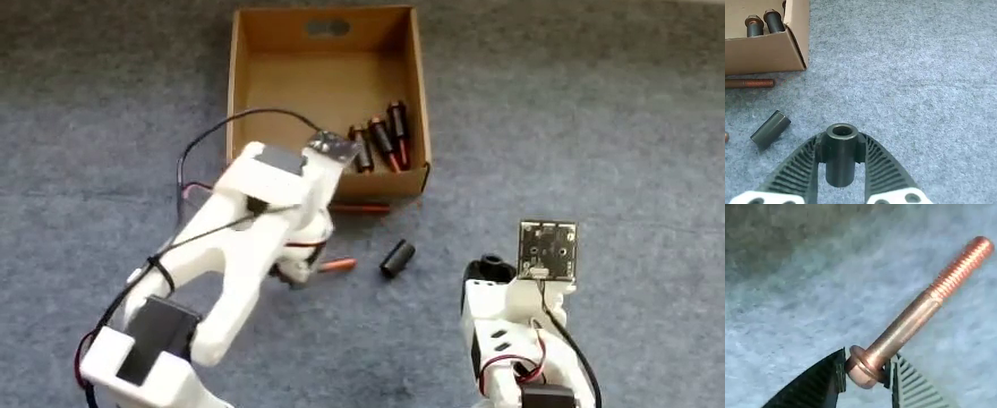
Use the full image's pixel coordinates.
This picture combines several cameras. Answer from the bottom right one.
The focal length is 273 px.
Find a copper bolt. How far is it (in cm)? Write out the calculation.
Location: (913, 317)
Endpoints: (852, 380), (975, 237)
Span in the image = sqrt((975 - 852)^2 + (380 - 237)^2) = 189 px
Actual span ≈ 7.6 cm
Distance = focal length * actual span / span in the image = 273 * 7.6 / 189 = 11.0 cm
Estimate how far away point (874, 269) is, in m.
0.115
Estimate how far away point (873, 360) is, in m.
0.115
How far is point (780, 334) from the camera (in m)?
0.133
